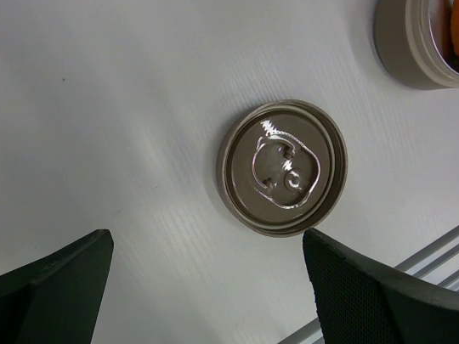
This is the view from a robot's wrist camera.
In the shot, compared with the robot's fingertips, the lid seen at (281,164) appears higher.
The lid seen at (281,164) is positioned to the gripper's right.
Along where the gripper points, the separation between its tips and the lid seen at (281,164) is 5.0 inches.
